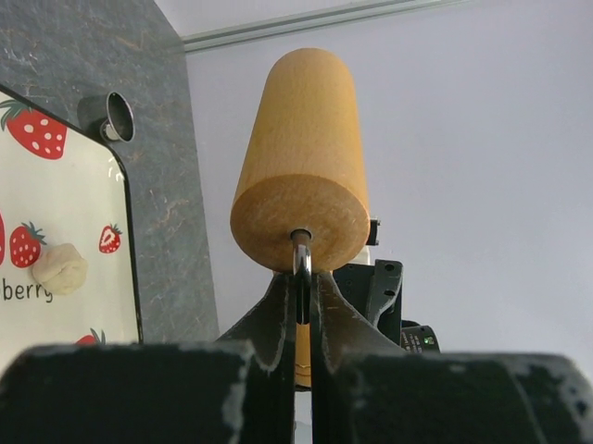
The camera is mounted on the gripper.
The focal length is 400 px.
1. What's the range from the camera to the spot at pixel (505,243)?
Approx. 792 millimeters.
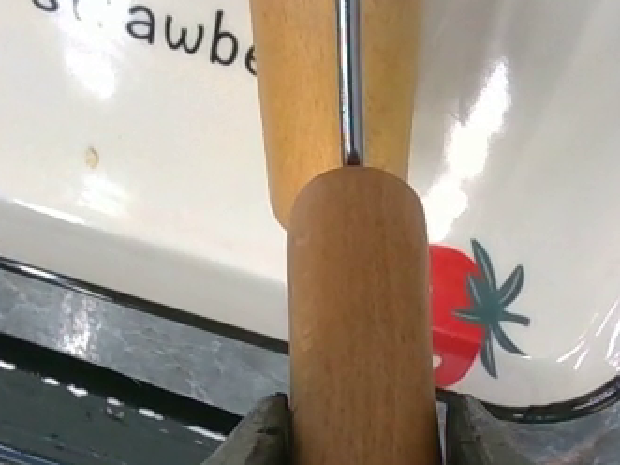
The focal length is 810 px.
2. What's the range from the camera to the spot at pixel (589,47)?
Approx. 236 millimeters.
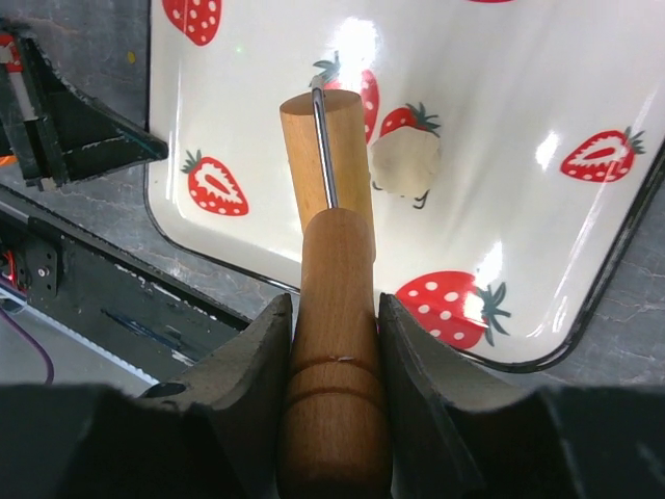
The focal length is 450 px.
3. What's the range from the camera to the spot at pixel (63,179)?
Approx. 314 millimeters.
